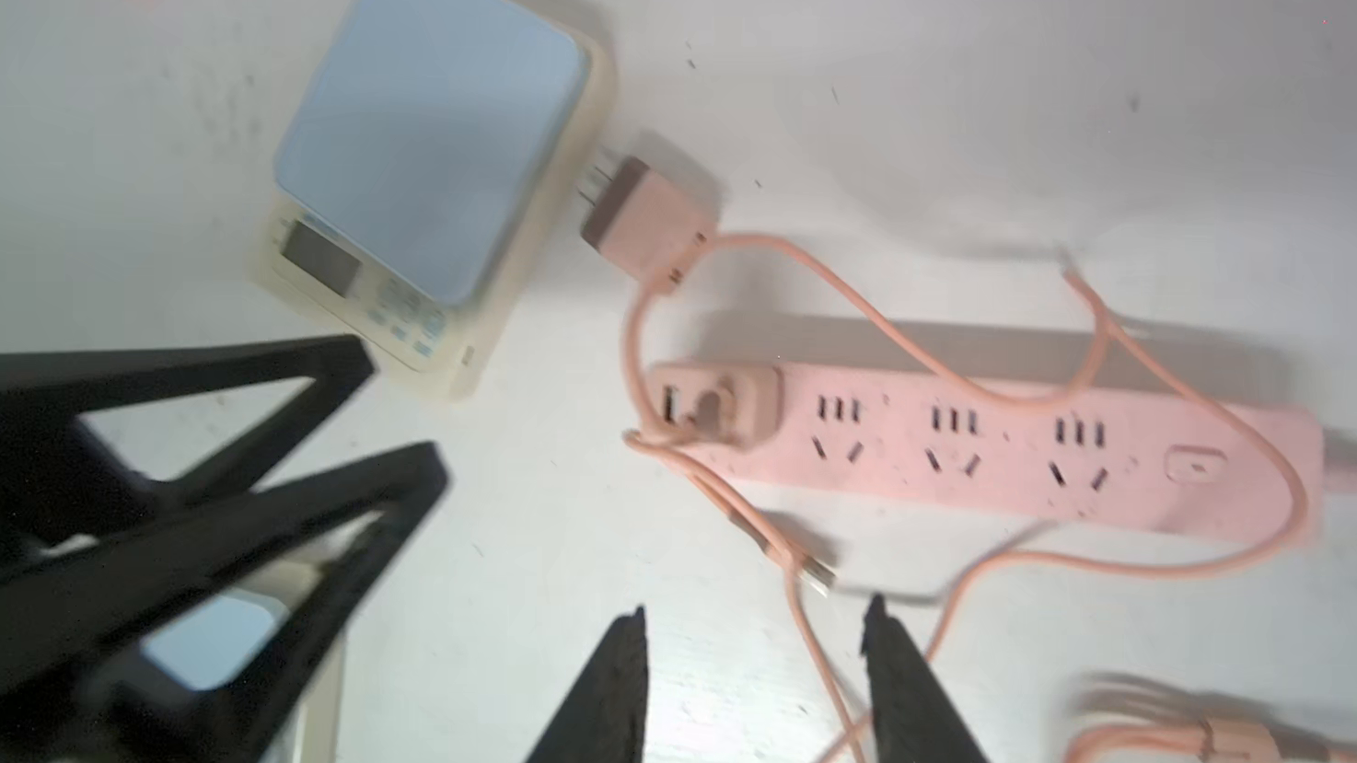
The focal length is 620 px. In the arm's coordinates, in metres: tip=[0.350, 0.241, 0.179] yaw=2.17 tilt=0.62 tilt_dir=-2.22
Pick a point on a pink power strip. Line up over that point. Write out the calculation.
Pink power strip: pixel (1126, 458)
Where the gripper would land: (836, 493)
Offset right in the image ≈ 0.100 m
Offset up in the image ≈ 0.015 m
Image right, in the arm's axes = (cos(yaw), sin(yaw)) = (cos(2.17), sin(2.17)) = (-0.564, 0.826)
Image up, in the arm's axes = (-sin(yaw), cos(yaw)) = (-0.826, -0.564)
Move = offset right × image right + offset up × image up = 0.100 × (-0.564, 0.826) + 0.015 × (-0.826, -0.564) = (-0.069, 0.074) m
New position = tip + move = (0.350, 0.241) + (-0.069, 0.074) = (0.281, 0.315) m
Distance to move = √((-0.069)² + 0.074²) = 0.101 m
Already lined up (within 0.02 m)? 0.101 ≥ 0.02, so no
